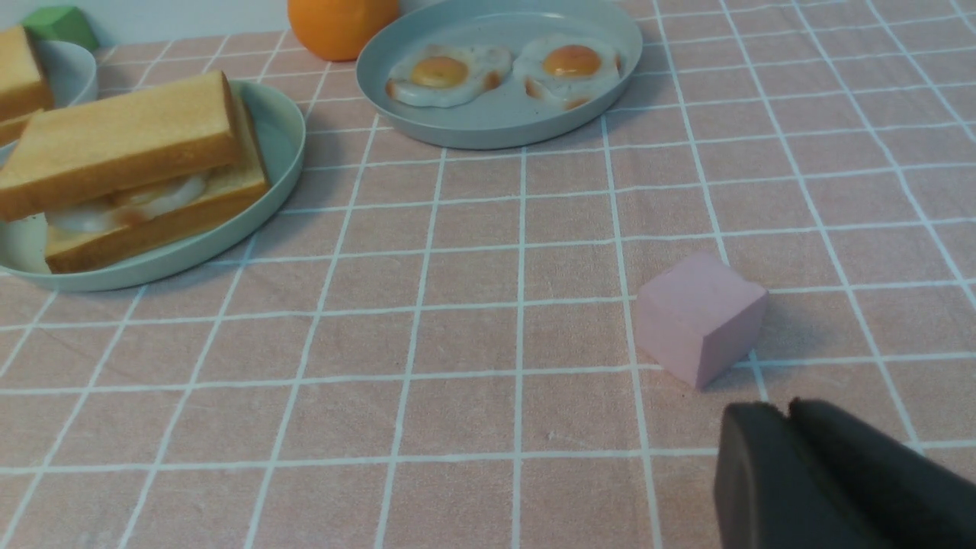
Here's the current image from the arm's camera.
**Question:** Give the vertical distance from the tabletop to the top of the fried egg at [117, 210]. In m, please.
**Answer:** Measured up from the tabletop, the highest point of the fried egg at [117, 210] is at 0.03 meters.

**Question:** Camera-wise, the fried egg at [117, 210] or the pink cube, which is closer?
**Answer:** Of the two, the fried egg at [117, 210] and the pink cube, the one nearest the camera is the pink cube.

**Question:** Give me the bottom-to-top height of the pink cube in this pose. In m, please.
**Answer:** The pink cube stands 0.04 meters high.

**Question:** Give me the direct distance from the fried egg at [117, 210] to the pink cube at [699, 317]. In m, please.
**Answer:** The distance from the fried egg at [117, 210] to the pink cube at [699, 317] is 0.30 meters.

